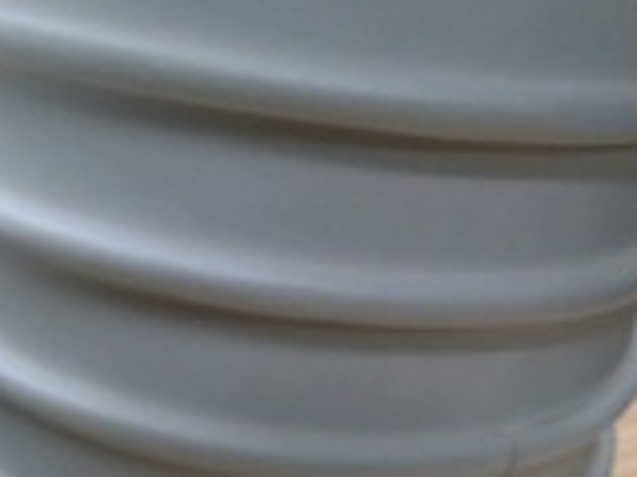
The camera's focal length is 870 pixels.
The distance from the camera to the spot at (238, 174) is 5.2 centimeters.
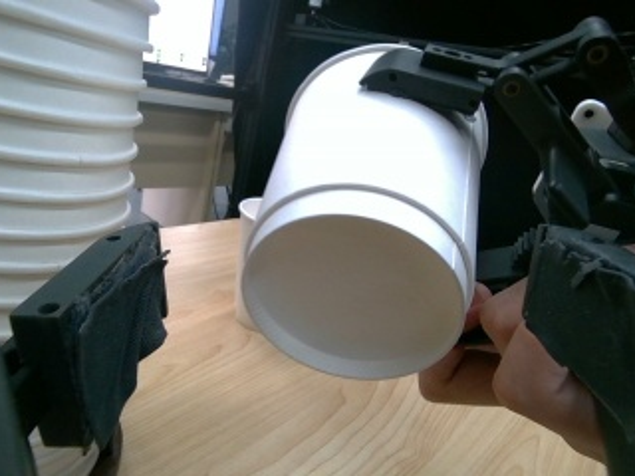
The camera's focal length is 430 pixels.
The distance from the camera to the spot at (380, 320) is 11.5 centimeters.
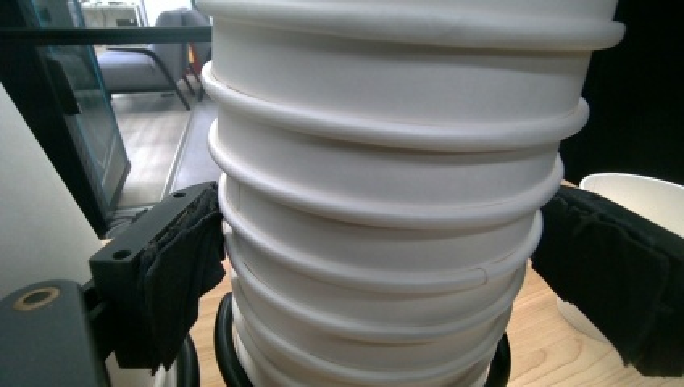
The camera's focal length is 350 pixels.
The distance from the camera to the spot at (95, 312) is 6.0 centimeters.
